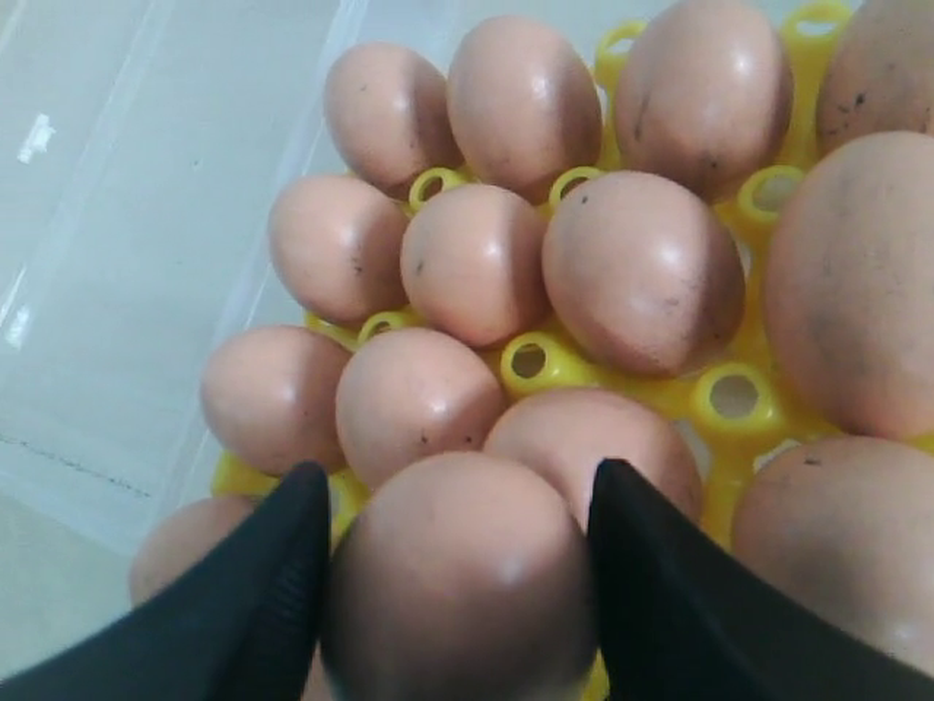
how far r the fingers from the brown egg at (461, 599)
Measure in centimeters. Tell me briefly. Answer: It measures 2.9cm.
